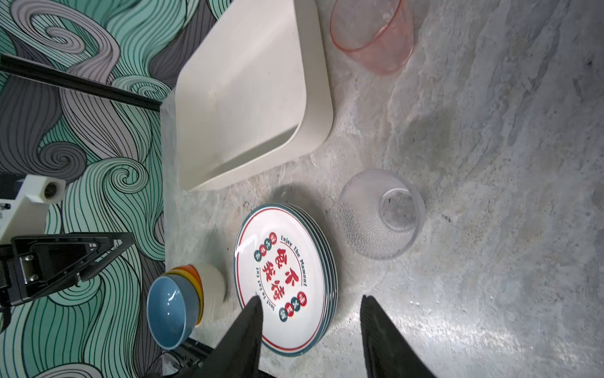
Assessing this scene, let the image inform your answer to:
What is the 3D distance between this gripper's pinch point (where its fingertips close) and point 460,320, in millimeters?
200

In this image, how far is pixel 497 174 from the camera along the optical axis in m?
0.19

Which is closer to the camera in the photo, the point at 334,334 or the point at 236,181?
the point at 334,334

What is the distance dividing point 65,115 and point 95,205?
26.2cm

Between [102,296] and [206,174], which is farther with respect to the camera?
[102,296]

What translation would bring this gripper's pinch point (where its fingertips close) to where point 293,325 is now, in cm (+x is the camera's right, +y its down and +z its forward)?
(-2.3, 14.2, 21.9)

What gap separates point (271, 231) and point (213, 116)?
0.32 m

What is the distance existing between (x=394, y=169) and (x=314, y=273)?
161 mm

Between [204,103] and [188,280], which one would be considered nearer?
[188,280]

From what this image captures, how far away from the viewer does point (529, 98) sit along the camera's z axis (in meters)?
0.18

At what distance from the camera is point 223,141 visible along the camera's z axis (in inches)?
18.72

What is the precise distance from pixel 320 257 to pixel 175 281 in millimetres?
288

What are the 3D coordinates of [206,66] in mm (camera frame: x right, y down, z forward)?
(-221, -238, 451)

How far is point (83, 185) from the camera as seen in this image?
2.059 feet

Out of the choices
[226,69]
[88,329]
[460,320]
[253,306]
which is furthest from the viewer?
[88,329]

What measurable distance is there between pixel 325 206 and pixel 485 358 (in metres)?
0.22

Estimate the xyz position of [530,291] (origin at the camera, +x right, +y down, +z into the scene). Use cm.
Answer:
(18.5, 8.3, 17.8)

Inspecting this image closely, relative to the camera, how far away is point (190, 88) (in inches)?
18.85

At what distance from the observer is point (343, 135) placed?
0.29 metres

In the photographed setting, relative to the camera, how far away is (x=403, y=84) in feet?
0.81

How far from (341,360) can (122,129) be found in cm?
90.8

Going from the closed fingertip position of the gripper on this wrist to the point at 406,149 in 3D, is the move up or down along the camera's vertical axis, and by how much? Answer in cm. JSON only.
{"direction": "up", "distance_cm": 9.0}

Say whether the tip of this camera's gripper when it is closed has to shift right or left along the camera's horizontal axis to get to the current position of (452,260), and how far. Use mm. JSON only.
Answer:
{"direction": "right", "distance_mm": 143}

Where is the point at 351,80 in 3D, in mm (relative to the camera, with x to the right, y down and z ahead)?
(57, -135, 290)

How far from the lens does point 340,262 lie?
294 millimetres

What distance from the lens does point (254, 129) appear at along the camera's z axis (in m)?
0.41

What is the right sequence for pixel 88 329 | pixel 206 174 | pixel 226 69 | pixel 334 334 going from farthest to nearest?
pixel 88 329 → pixel 206 174 → pixel 226 69 → pixel 334 334
